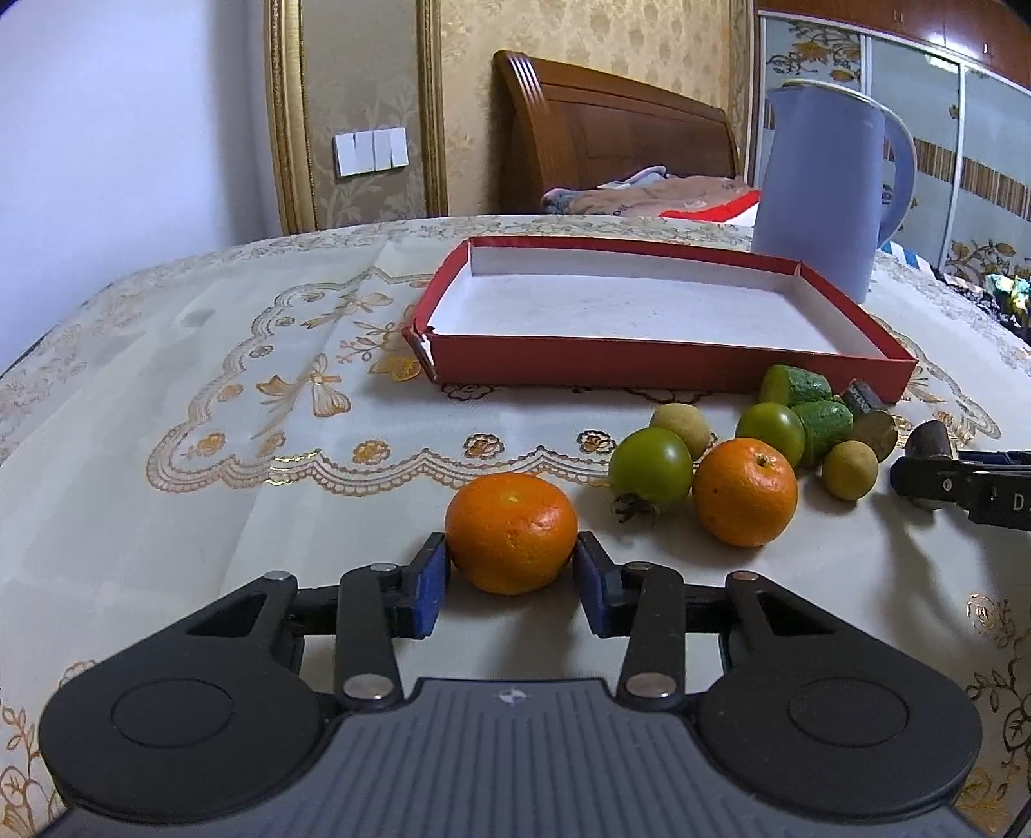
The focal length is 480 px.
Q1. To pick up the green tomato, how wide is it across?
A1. 3.2 centimeters.

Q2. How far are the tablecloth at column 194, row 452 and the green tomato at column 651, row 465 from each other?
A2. 22.7 centimeters.

